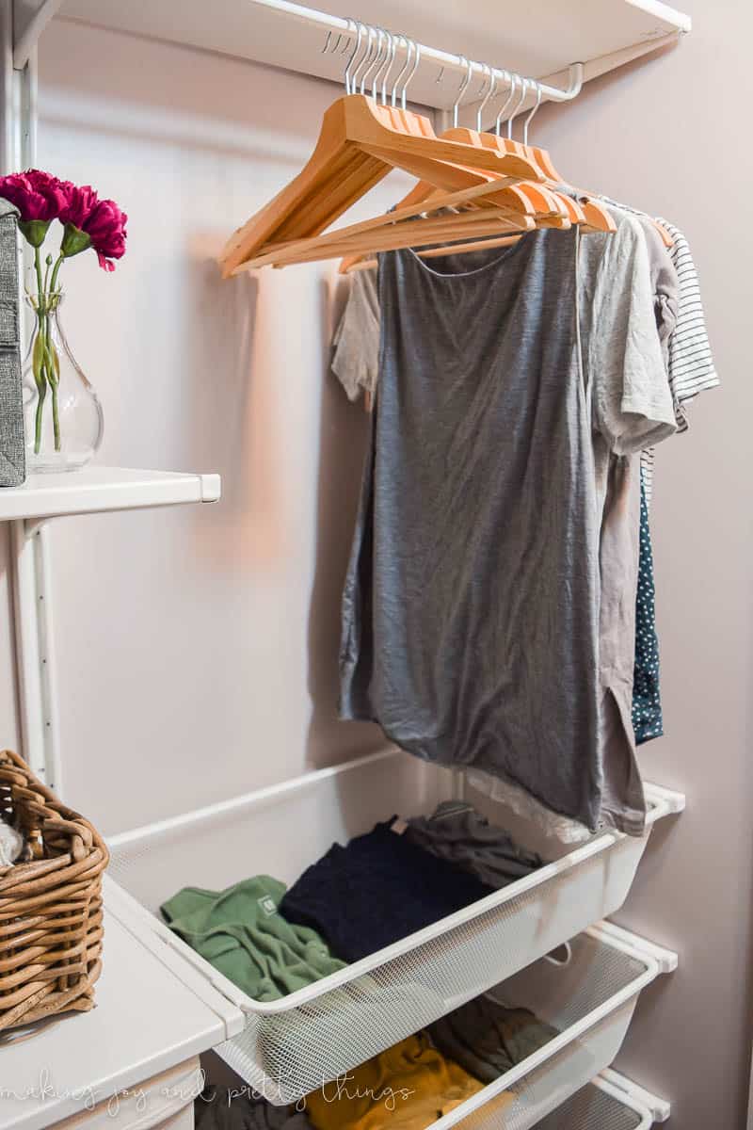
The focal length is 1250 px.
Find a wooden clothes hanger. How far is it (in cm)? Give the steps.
Pixel: (358, 170)
Edges: (220, 256), (519, 157)
Apparent span = sqrt((519 - 220)**2 + (256 - 157)**2) = 315 px
True span ~ 32.4 cm
Distance = focal length * true span / apparent span = 1250 * 32.4 / 315 = 128.6 cm
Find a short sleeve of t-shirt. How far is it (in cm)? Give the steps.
Pixel: (623, 341)
Edges: (621, 215), (634, 450)
Apparent span = sqrt((634 - 621)**2 + (450 - 215)**2) = 235 px
True span ~ 25.0 cm
Distance = focal length * true span / apparent span = 1250 * 25.0 / 235 = 133.0 cm
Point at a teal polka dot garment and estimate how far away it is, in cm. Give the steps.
Pixel: (646, 642)
Edges: (641, 468), (646, 739)
Apparent span = sqrt((646 - 641)**2 + (739 - 468)**2) = 271 px
True span ~ 31.6 cm
Distance = focal length * true span / apparent span = 1250 * 31.6 / 271 = 145.8 cm
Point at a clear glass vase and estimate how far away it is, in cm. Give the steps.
Pixel: (57, 395)
Edges: (44, 294), (67, 470)
Apparent span = sqrt((67 - 44)**2 + (470 - 294)**2) = 177 px
True span ~ 16.5 cm
Distance = focal length * true span / apparent span = 1250 * 16.5 / 177 = 116.5 cm
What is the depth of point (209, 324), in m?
1.52
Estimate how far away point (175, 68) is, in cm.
145.9
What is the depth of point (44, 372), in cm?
115.5
